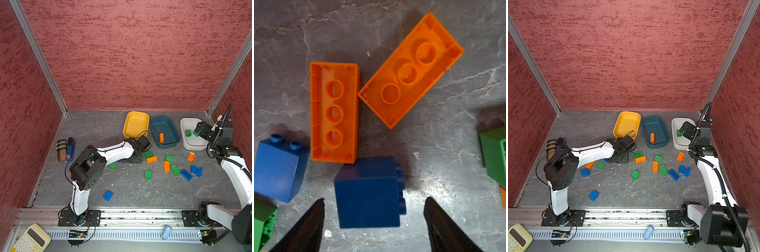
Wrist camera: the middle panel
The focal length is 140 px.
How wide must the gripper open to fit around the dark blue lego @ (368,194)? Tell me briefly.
The dark blue lego @ (368,194): about 4.4 centimetres.

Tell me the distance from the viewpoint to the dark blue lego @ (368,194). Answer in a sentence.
Its depth is about 8.6 centimetres.

